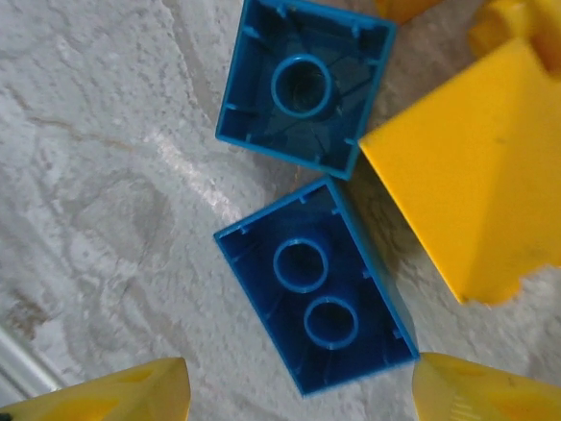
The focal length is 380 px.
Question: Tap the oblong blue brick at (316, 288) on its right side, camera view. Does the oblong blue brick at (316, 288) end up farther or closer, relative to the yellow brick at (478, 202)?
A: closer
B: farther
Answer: B: farther

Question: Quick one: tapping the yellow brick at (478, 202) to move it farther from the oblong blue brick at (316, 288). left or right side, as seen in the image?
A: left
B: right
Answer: A: left

